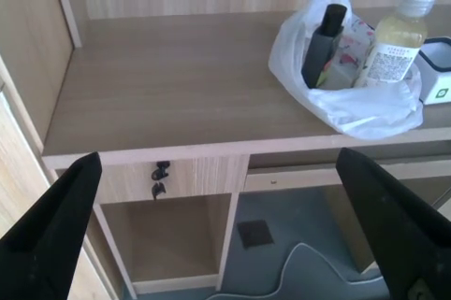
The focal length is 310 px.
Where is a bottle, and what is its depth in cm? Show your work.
Location: (401, 32)
Endpoints: (375, 35), (418, 52)
Size in pixels = √((418 − 375)² + (52 − 35)²) = 46 px
Physical size ≈ 6.0 cm
Depth = focal length × physical size / size in pixels = 310 × 6.0 / 46 = 40.4 cm
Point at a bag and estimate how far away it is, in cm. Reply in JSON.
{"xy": [370, 113], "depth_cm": 42.4}
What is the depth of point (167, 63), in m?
0.602
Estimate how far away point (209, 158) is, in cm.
49.6
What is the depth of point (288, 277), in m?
1.010
